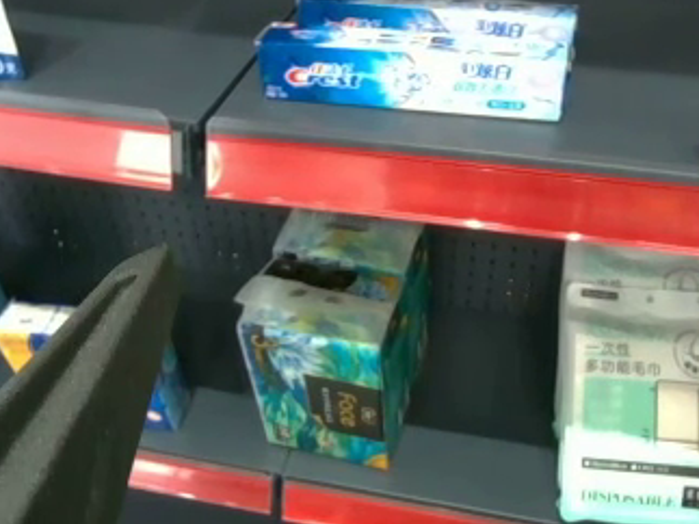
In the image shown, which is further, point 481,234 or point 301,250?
point 481,234

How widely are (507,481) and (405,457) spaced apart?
0.344 feet

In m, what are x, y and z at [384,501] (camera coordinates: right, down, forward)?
(0.035, 0.232, 0.677)

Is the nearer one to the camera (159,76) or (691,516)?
(159,76)

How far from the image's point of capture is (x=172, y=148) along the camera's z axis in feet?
1.53

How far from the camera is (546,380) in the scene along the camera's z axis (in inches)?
31.17

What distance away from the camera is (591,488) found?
645 millimetres

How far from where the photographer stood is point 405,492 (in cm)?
68.0

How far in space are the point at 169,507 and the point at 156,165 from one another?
0.74 m

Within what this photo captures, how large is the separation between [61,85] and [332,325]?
271 mm

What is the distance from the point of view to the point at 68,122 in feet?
1.58

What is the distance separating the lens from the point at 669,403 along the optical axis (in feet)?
2.16

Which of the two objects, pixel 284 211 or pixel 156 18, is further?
pixel 284 211

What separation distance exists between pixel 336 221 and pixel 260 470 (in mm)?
257

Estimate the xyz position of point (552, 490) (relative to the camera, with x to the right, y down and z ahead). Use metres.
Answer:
(0.202, 0.226, 0.678)

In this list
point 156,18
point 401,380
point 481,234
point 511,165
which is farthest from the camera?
point 481,234

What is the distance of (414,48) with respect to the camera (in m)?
0.45

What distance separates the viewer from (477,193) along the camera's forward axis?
0.43 m

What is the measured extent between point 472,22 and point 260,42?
143mm

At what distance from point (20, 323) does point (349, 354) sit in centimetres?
31.8

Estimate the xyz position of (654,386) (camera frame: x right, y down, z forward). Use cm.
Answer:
(29.8, 12.1, 66.6)

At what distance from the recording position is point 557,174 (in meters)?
0.41

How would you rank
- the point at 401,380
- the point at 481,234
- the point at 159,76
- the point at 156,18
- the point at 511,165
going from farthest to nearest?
the point at 481,234
the point at 401,380
the point at 156,18
the point at 159,76
the point at 511,165
